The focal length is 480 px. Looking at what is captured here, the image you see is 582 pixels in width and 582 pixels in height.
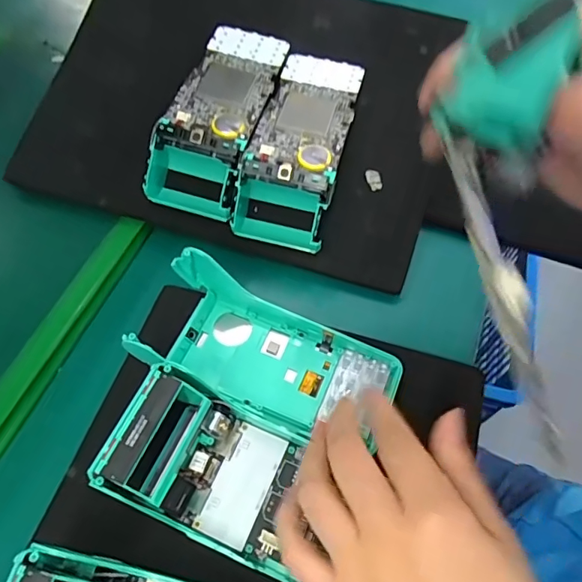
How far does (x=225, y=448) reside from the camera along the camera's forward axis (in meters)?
0.304

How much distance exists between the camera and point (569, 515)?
1.170 ft

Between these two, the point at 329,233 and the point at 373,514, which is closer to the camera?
the point at 373,514

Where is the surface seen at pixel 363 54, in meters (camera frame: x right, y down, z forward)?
(0.061, -0.200, 0.410)

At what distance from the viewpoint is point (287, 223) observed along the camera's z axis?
0.391 metres

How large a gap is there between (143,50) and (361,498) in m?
0.401

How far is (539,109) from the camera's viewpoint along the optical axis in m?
0.170

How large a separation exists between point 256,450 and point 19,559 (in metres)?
0.133

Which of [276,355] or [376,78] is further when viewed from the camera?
[376,78]

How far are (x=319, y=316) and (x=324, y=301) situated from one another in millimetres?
13

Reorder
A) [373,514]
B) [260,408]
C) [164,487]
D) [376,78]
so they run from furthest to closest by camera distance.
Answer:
1. [376,78]
2. [260,408]
3. [164,487]
4. [373,514]

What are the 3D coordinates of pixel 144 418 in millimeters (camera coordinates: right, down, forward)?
(-78, 68, 259)

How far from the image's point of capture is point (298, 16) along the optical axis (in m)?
0.423

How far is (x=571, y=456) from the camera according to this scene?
0.485 meters

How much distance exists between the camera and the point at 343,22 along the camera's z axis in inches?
16.62

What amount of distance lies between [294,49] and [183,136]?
0.460 ft

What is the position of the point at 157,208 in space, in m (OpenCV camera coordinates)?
(-0.107, -0.066, 0.388)

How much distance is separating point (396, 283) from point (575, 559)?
21.3 centimetres

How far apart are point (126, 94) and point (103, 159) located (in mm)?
62

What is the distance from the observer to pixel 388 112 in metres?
0.405

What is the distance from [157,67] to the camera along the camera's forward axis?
423mm

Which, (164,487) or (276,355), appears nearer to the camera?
(164,487)

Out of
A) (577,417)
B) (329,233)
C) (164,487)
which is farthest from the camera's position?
(577,417)
